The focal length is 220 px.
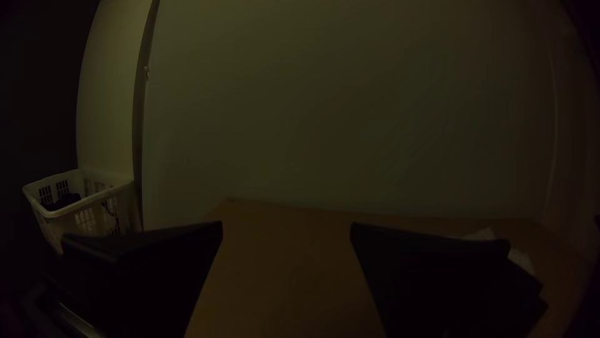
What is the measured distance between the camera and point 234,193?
0.629 metres

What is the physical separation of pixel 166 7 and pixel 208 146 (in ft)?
1.967

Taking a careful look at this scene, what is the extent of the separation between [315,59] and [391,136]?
30.0 cm

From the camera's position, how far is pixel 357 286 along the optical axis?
25.3 centimetres

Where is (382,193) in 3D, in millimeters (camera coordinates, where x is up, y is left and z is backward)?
(-62, -274, -575)

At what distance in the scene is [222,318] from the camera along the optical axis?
0.188m

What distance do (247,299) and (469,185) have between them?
0.730 meters

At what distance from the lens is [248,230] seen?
0.399 meters

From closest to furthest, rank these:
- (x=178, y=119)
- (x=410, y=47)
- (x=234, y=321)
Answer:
(x=234, y=321), (x=410, y=47), (x=178, y=119)

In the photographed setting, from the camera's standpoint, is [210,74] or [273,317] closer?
[273,317]

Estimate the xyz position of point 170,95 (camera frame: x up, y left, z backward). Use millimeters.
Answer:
(248, 378, -601)

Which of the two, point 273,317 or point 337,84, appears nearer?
point 273,317

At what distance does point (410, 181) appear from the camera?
558mm

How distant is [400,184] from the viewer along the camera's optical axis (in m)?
0.564

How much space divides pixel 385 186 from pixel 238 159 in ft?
1.409

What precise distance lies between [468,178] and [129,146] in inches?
47.91

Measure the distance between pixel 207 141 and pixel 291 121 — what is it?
0.256 m

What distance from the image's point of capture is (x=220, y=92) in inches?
22.85

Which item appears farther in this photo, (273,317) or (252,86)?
(252,86)

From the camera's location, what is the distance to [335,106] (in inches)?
21.67

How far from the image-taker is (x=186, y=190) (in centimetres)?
64.9

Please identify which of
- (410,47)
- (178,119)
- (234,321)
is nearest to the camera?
(234,321)

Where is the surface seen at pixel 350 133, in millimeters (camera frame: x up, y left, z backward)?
(103, -171, -558)
